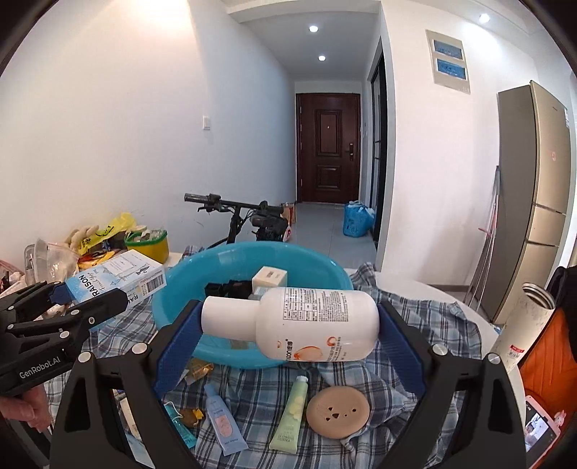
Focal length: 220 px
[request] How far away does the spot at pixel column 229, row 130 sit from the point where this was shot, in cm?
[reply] Estimated at 160.1 cm.
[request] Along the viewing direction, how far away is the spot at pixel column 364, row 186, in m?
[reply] 3.453 m.
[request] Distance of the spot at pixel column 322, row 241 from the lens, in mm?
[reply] Roughly 2626 mm from the viewpoint.
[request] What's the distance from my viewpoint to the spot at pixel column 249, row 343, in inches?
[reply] It's roughly 12.0 in from the lens.
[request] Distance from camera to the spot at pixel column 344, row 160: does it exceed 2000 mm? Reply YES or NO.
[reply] YES
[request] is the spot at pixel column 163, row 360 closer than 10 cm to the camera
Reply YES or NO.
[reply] YES
